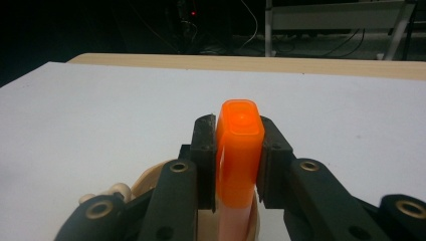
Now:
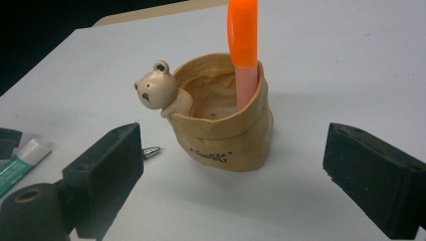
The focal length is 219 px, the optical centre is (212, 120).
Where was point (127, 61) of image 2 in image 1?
[95, 113]
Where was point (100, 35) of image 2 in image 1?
[74, 74]
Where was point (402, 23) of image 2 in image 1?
[389, 131]
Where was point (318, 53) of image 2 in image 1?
[307, 149]
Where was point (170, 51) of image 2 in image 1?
[146, 111]
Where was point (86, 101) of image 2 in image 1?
[32, 156]
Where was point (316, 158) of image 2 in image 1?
out of view
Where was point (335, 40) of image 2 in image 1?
[324, 136]
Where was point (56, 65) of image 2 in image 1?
[11, 100]
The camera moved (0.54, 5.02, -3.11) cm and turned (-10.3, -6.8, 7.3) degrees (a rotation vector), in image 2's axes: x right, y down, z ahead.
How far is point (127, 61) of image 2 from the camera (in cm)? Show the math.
In image 1: (95, 113)
Lens distortion: small
With the camera's turn undone = (95, 113) rotated by (10.3, 6.8, -7.3) degrees = (123, 87)
Shift in y = 87 - 61 = 26 px
Pixels from centre = 87 - 120 = -33 px
Depth = (focal length * move down - pixels from centre * move ahead) / shift = (219 * 5.02 - (-33) * (-3.11)) / 26 = (1099.38 - 102.63) / 26 = 996.75 / 26 = 38.3 cm
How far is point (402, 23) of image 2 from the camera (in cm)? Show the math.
In image 1: (389, 131)
Lens distortion: small
With the camera's turn undone = (389, 131) rotated by (10.3, 6.8, -7.3) degrees = (438, 63)
Shift in y = 63 - 23 = 40 px
Pixels from centre = 63 - 120 = -57 px
Depth = (focal length * move down - pixels from centre * move ahead) / shift = (219 * 5.02 - (-57) * (-3.11)) / 40 = (1099.38 - 177.27) / 40 = 922.11 / 40 = 23.1 cm
